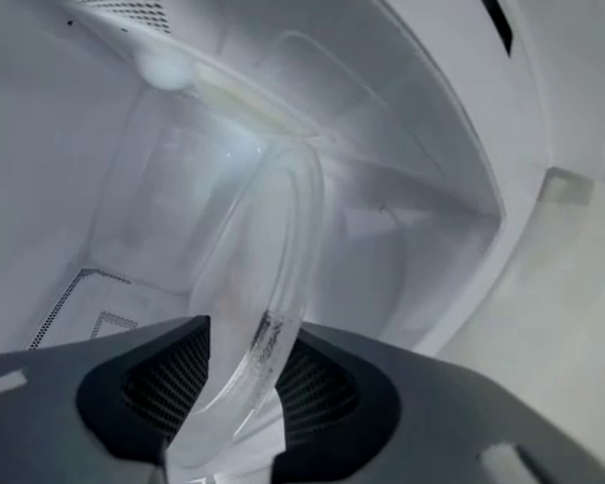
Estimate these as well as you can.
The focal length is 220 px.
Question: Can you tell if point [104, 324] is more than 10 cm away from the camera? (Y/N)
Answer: Y

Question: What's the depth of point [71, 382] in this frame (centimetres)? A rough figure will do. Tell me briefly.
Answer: It's roughly 3 cm from the lens.

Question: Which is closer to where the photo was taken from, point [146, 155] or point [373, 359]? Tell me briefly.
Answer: Point [373, 359], it seems.

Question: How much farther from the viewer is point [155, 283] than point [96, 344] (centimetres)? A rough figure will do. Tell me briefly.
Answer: Roughly 25 cm.

